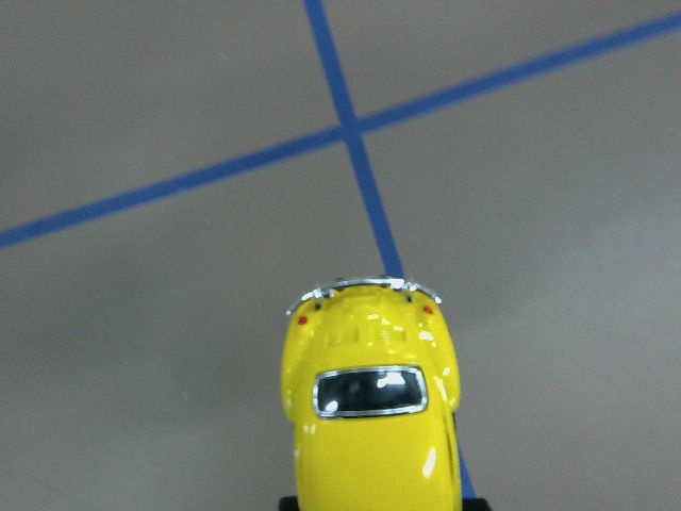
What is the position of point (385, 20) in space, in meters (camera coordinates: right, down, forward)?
(0.026, -0.134, 0.283)

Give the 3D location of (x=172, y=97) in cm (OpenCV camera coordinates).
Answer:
(-9.7, -9.0, 28.2)

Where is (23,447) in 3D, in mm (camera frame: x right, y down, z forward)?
(-186, 114, 287)

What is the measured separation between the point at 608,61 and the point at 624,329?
0.155 m

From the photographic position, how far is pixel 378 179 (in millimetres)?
283

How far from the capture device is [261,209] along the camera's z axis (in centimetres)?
28.3

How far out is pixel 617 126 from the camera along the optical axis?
0.283m

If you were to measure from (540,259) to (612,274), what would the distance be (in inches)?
1.66

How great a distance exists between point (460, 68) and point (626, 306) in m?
0.166

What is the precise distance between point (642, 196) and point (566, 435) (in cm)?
14.4

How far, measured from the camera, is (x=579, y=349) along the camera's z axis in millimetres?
282

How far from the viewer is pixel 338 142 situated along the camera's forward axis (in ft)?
0.934

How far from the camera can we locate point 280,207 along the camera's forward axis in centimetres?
28.3

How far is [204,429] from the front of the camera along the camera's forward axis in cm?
28.6

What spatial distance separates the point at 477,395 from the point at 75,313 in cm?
23.7

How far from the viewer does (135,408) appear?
286 millimetres

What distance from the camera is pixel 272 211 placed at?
0.283 metres

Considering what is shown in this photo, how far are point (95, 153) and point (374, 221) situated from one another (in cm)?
16.6
